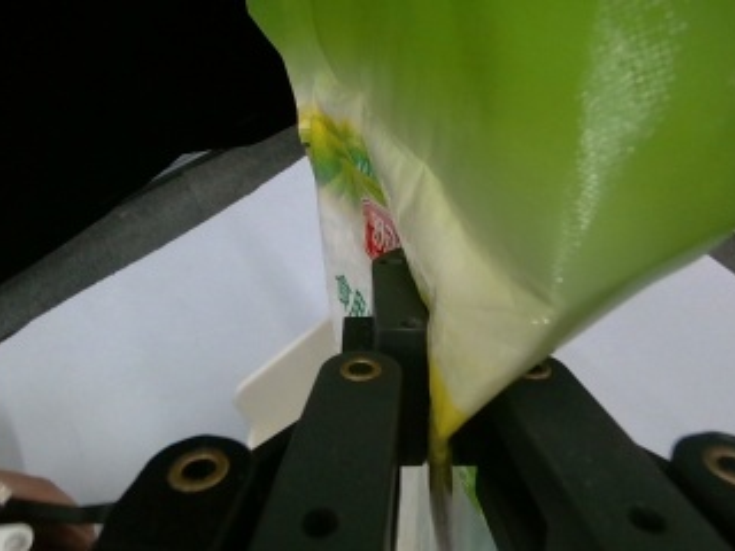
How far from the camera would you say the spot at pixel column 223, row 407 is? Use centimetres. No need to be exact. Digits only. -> 36
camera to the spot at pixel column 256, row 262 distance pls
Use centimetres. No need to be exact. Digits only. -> 42
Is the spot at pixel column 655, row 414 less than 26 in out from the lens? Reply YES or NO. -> YES.
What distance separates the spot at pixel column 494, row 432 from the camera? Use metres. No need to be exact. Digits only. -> 0.07
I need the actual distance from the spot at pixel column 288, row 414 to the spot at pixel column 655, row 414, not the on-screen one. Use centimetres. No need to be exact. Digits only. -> 22
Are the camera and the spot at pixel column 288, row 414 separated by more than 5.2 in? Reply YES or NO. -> YES.
